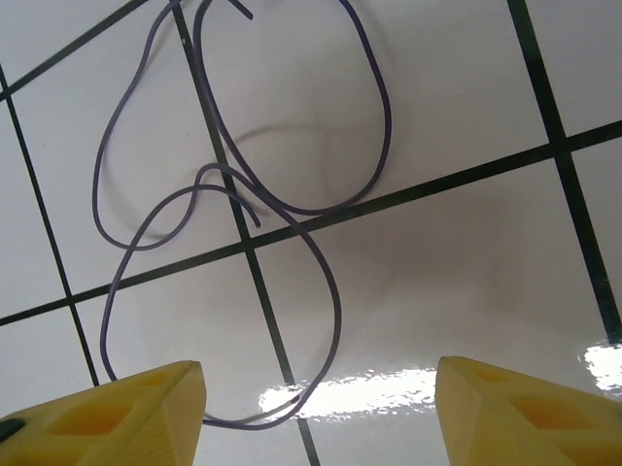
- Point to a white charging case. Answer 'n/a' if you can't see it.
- n/a
- Where in the image can you see any tiles? Answer 'n/a' if you can't see it.
- column 466, row 97
- Range to the spot at pixel column 232, row 284?
- 6 in
